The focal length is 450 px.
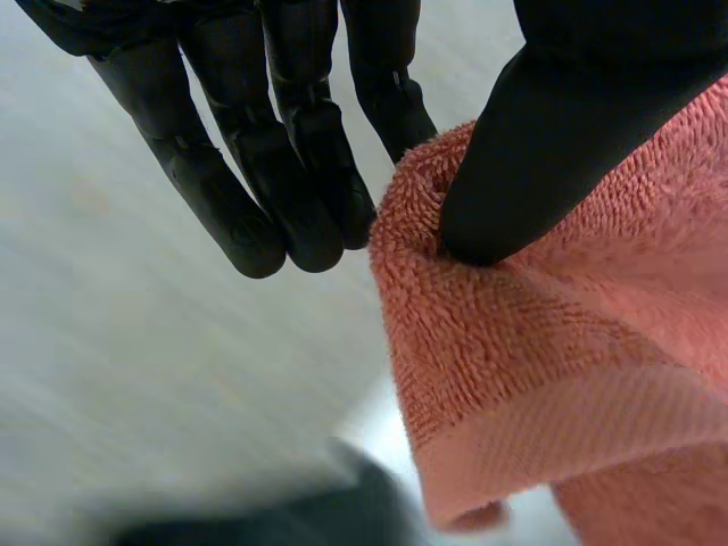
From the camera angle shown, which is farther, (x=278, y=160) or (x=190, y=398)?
(x=190, y=398)

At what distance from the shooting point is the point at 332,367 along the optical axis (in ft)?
1.74

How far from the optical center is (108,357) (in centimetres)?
46.6

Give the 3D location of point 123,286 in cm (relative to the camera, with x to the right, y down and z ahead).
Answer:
(-25.2, 1.0, 46.3)

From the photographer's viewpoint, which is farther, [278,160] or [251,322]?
[251,322]

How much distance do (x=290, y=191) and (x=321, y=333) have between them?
0.41 meters

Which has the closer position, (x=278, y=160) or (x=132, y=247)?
(x=278, y=160)

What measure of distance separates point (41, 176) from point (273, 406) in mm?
343

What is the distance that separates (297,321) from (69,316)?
0.23 metres

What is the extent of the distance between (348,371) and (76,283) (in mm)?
307

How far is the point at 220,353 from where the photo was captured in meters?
0.49

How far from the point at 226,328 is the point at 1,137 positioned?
293 millimetres

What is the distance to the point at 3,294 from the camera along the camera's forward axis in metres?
0.44

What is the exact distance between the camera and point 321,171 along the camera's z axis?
132 mm

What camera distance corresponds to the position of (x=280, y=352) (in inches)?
20.05

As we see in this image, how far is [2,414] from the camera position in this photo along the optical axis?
17.77 inches

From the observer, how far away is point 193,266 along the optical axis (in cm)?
47.6

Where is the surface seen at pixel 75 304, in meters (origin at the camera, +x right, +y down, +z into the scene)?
(-0.298, 0.028, 0.456)

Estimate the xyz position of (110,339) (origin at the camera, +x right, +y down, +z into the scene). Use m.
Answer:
(-0.266, 0.066, 0.465)

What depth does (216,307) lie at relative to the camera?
0.48 metres
